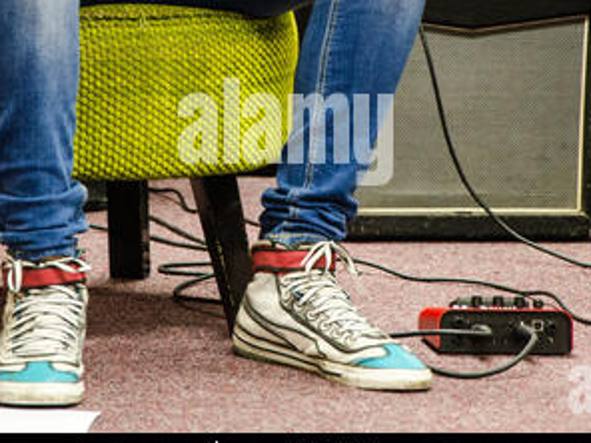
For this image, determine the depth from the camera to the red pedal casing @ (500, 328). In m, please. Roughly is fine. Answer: 2.29 m
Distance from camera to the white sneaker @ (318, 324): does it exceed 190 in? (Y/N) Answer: N
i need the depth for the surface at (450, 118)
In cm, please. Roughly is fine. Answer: 310 cm
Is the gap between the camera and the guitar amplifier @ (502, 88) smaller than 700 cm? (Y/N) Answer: Y
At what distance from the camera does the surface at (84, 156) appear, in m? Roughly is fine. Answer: 2.29 m
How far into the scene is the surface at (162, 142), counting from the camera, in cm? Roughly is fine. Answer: 231 cm
